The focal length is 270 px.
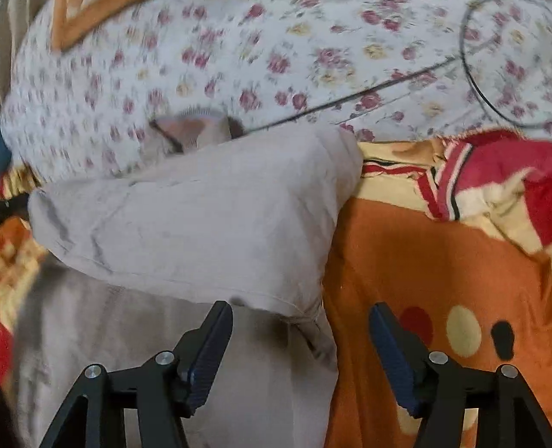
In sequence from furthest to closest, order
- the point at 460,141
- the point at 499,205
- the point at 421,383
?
the point at 460,141 > the point at 499,205 > the point at 421,383

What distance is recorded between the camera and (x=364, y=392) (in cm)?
13.2

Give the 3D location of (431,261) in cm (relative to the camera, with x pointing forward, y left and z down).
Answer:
(18.6, -12.5, 3.0)

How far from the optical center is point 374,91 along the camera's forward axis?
0.892 ft

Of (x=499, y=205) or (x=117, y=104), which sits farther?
(x=117, y=104)

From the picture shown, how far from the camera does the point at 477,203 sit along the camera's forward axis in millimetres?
200

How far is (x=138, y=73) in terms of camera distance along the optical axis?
33.9 cm

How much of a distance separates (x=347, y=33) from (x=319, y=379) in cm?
35.6

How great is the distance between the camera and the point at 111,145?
393mm

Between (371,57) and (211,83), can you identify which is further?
(211,83)

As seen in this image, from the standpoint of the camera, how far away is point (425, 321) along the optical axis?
0.507 feet

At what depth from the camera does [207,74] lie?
1.026ft

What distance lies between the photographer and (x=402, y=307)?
16.6cm

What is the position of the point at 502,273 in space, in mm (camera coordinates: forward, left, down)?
(160, -192, 40)

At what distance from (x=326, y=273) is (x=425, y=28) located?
320 mm

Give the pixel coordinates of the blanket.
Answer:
[465, 269]

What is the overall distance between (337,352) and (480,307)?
117 millimetres

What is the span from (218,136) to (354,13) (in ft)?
0.781

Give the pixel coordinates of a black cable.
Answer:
(478, 91)
